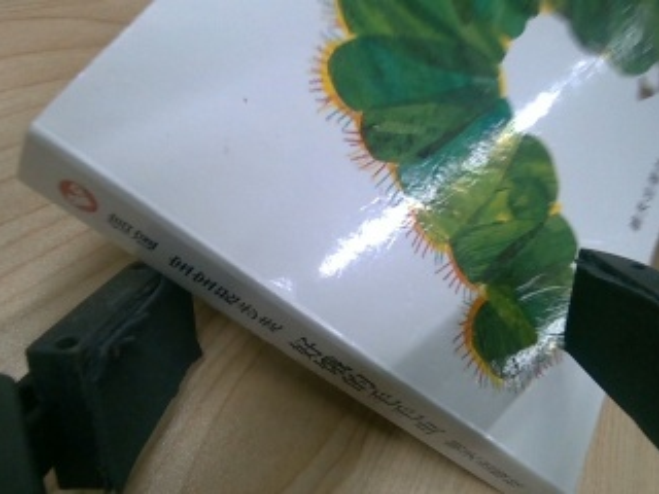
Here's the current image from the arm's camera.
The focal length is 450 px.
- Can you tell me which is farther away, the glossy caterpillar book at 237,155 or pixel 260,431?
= pixel 260,431
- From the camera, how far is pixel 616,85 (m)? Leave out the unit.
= 0.128
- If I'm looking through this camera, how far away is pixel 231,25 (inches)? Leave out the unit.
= 3.2
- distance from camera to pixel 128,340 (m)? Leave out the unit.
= 0.067
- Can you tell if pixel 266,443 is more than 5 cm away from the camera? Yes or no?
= yes
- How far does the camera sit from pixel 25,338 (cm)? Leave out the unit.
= 9.0
